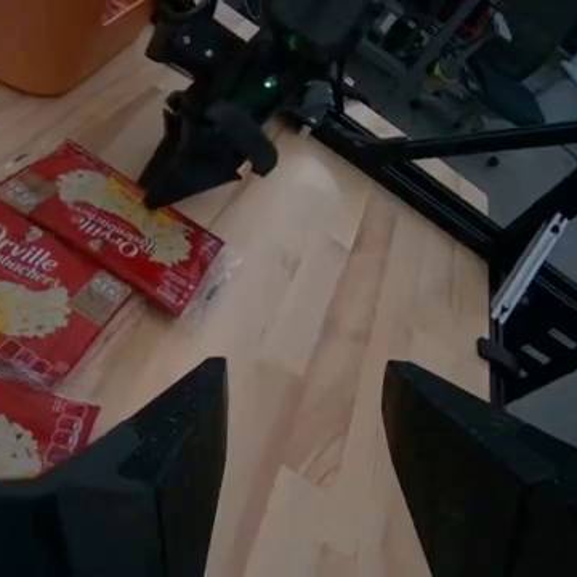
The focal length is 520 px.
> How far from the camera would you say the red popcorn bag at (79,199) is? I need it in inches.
15.9
